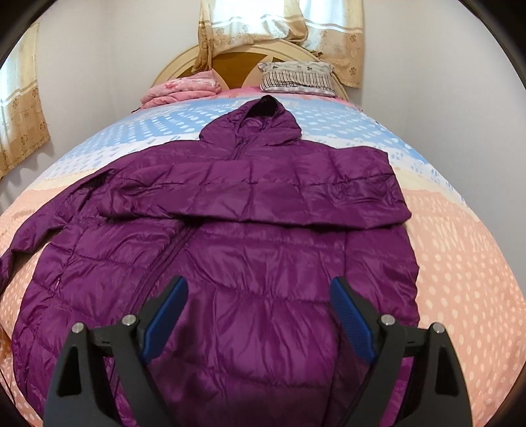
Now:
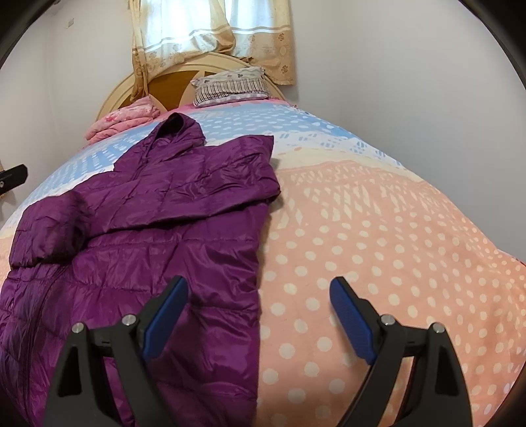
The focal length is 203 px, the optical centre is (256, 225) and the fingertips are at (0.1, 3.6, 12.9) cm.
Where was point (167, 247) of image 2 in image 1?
[337, 255]
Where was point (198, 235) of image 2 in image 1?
[365, 248]
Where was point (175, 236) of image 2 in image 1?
[339, 244]
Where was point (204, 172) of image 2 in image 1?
[340, 177]
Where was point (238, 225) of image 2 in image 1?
[396, 245]
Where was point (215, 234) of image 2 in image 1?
[381, 250]
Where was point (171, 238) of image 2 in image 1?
[334, 246]
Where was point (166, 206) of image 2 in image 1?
[310, 206]
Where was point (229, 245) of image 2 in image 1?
[400, 265]
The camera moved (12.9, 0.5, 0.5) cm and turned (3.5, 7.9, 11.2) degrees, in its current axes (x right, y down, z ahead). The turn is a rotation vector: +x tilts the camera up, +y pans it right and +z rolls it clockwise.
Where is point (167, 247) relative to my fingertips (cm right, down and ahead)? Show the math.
Same point in image 1: (337, 255)
Lens distortion: too large to triangulate
Depth by eye ≈ 16.3 cm
Right of the camera ≈ -7.8 cm
Down from the camera ≈ 1.9 cm
Offset = (right, down, depth) − fingertips = (-7.8, 1.9, 16.3) − (0.1, 3.6, 12.9) = (-7.9, -1.7, 3.4) cm
Between the fingers? no
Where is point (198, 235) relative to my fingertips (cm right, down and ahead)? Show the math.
Same point in image 1: (365, 248)
Lens distortion: too large to triangulate
Depth by eye ≈ 17.2 cm
Right of the camera ≈ -5.1 cm
Down from the camera ≈ 0.9 cm
Offset = (right, down, depth) − fingertips = (-5.1, 0.9, 17.2) − (0.1, 3.6, 12.9) = (-5.2, -2.7, 4.3) cm
Between the fingers? no
